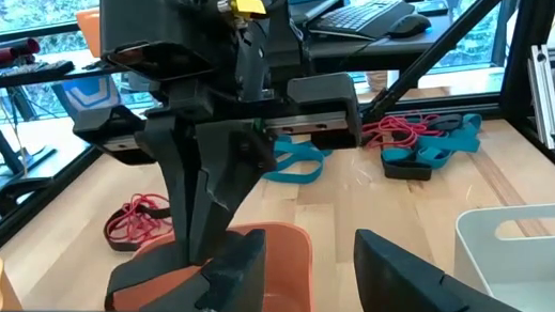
**Question:** What's the image-vertical offset of the pale whitish basket at pixel (x=550, y=275) from the gripper's line in the wrist camera, in mm? No need to be exact.
**Answer:** down by 115

